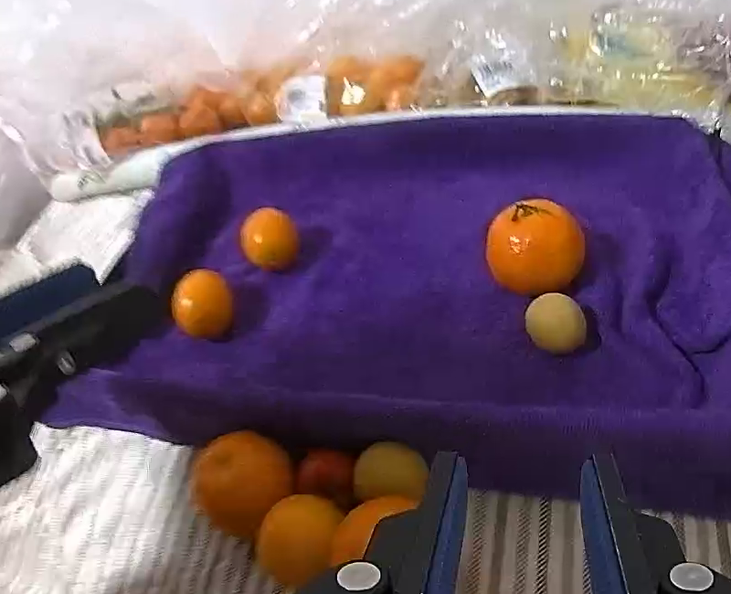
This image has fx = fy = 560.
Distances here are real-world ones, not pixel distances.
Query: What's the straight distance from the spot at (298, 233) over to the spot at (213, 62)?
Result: Approximately 0.29 meters
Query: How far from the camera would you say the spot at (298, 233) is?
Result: Approximately 0.34 meters
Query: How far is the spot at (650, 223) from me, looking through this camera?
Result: Approximately 0.26 meters
